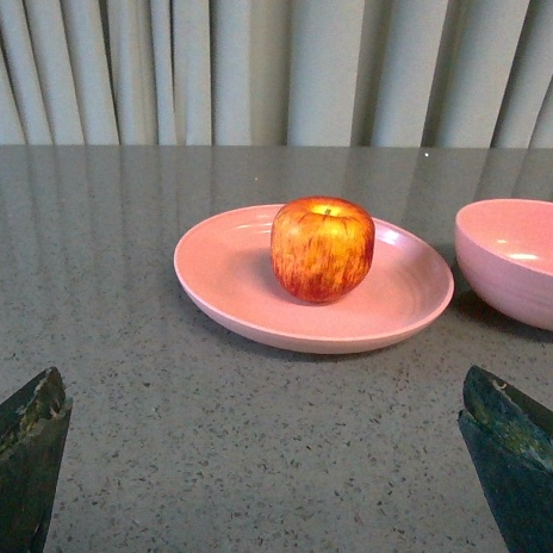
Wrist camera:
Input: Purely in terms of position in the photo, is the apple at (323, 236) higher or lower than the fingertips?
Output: higher
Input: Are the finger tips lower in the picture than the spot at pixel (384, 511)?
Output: no
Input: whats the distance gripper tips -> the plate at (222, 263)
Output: 27.2 centimetres
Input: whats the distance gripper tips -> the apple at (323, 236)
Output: 20.4 centimetres
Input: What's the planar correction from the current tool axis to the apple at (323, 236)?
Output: 5.9 centimetres to the right and 5.7 centimetres down
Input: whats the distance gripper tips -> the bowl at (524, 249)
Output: 36.3 centimetres
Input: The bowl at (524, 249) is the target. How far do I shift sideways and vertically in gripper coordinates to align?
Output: 23.8 centimetres to the right and 10.0 centimetres down
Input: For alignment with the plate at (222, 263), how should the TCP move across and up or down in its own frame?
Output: 0.1 centimetres to the left and 11.0 centimetres down
